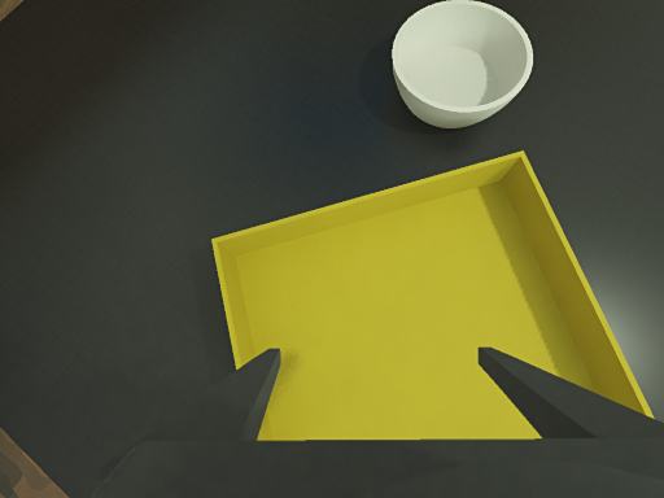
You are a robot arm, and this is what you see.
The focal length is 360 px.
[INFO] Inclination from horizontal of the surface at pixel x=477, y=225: 0 degrees
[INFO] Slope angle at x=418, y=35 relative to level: 74 degrees
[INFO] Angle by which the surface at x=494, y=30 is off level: 76 degrees
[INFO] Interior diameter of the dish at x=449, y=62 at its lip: 4.4 inches
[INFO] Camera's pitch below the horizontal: 74 degrees
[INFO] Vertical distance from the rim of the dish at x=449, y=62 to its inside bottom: 1.5 inches
